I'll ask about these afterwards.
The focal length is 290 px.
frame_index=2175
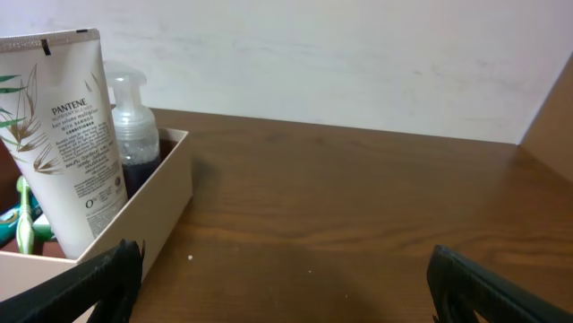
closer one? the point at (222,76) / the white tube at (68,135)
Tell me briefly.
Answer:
The white tube at (68,135) is nearer the lens.
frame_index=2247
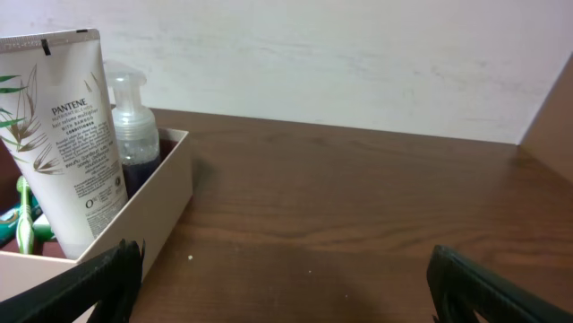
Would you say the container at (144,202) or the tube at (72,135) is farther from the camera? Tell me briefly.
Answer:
The container is further away.
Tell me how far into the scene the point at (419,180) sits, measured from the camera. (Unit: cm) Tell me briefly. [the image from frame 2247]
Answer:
Roughly 47.5cm from the viewpoint.
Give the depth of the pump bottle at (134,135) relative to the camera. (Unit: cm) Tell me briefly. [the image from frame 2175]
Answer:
Around 26.4cm.
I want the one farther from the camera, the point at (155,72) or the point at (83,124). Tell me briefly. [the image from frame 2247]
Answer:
Probably the point at (155,72).
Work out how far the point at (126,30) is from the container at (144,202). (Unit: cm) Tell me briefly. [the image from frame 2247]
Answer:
roughly 43.5cm
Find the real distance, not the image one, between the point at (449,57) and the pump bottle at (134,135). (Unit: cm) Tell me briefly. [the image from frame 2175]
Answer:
Somewhere around 57.3cm.
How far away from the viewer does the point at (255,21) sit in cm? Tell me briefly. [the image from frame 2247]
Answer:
Roughly 53.0cm from the viewpoint.
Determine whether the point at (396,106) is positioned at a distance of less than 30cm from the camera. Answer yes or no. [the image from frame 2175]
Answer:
No
